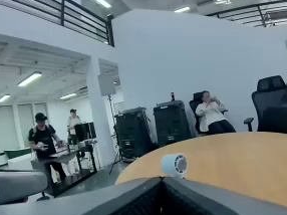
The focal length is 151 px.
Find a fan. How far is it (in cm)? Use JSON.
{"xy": [174, 165], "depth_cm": 32.6}
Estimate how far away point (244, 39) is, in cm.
235.2
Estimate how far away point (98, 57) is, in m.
2.695
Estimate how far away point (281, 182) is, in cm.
34.4
